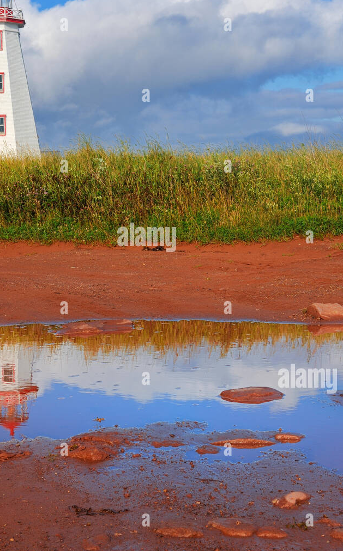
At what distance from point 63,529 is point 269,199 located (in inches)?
537

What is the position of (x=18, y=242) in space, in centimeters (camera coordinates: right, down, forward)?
(-378, -83, 1625)

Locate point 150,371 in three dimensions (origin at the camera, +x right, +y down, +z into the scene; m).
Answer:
(-0.21, 0.96, 6.67)

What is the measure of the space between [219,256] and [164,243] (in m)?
1.85

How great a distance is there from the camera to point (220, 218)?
1593 centimetres

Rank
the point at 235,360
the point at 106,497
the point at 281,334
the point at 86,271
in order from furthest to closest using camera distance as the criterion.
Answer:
the point at 86,271
the point at 281,334
the point at 235,360
the point at 106,497

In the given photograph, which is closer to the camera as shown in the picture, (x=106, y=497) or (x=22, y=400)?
(x=106, y=497)

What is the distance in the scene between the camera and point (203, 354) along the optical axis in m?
7.39

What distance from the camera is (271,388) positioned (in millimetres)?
6023

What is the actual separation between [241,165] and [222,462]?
14.1 m

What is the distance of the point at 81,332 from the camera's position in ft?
27.9

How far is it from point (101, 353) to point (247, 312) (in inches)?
116

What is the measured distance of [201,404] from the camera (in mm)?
5637

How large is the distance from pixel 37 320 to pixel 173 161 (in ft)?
32.2

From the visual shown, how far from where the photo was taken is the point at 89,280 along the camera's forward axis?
471 inches

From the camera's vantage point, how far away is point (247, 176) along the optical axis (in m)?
17.2

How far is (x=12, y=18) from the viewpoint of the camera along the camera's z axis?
32.0 metres

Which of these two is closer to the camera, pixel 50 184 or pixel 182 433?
pixel 182 433

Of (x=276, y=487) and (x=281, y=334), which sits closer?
(x=276, y=487)

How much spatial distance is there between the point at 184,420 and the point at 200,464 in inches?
34.8

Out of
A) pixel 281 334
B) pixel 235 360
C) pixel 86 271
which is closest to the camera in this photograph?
pixel 235 360

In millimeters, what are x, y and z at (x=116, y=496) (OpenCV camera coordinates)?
(-323, 1297, 3887)

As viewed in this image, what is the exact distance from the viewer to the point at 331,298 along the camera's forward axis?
34.1 feet
